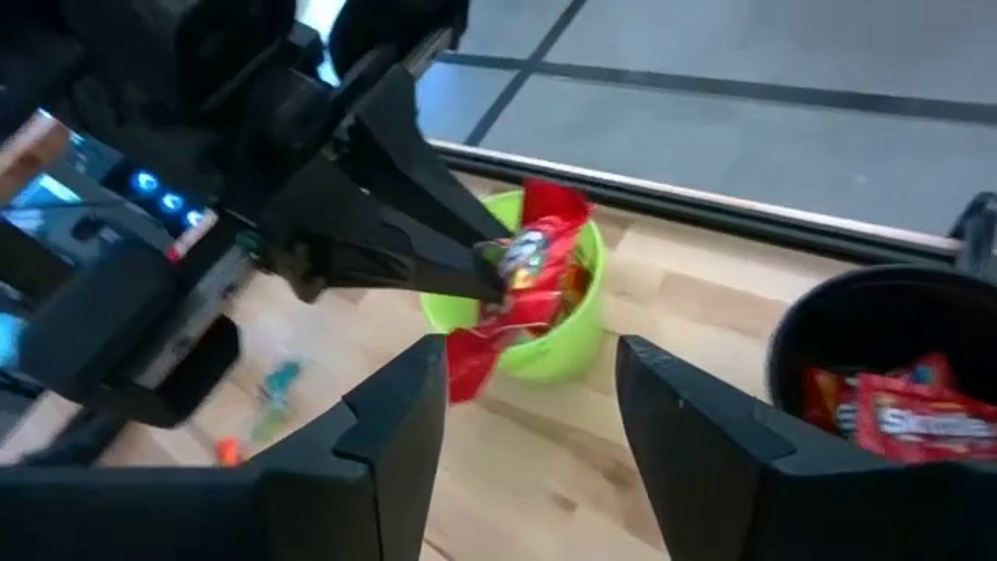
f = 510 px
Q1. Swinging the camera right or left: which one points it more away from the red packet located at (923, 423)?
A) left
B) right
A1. A

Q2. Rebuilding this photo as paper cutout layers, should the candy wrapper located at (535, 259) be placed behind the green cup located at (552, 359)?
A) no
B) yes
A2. A

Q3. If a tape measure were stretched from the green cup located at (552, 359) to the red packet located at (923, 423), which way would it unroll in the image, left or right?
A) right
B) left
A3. A

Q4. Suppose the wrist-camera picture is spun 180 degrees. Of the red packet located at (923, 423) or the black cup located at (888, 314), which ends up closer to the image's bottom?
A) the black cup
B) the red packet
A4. A

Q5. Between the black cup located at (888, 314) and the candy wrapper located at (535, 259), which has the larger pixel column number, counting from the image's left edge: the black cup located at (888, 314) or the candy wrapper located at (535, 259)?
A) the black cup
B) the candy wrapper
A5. A

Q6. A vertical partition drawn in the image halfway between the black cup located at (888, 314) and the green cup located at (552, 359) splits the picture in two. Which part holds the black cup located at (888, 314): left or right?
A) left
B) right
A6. B

